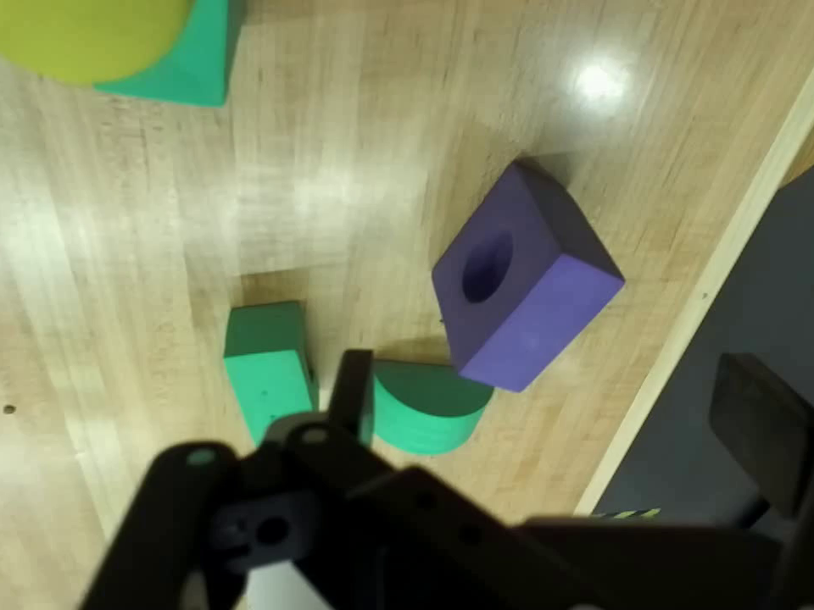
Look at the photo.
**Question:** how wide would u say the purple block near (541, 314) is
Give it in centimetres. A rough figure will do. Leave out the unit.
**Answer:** 9

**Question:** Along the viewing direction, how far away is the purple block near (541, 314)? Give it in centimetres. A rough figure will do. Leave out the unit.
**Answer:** 26

